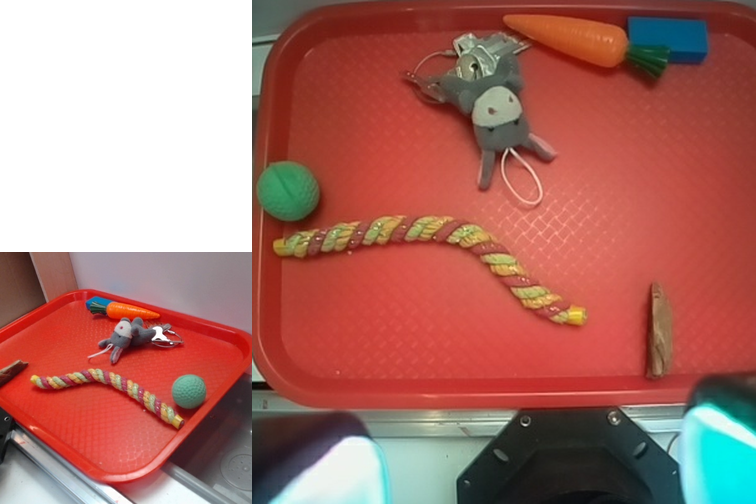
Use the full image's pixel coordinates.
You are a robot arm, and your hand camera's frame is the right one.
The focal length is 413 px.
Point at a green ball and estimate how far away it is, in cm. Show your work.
Pixel: (288, 190)
Endpoints: (257, 191), (318, 191)
Size in pixels = 318 - 257 = 61 px
Real size ≈ 3.9 cm
Distance from the camera = focal length * real size / size in pixels = 413 * 3.9 / 61 = 26.4 cm
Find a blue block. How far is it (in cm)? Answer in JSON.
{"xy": [668, 40], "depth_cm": 29.9}
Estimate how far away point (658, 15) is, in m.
0.30
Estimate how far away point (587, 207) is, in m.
0.30
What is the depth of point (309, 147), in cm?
29.9
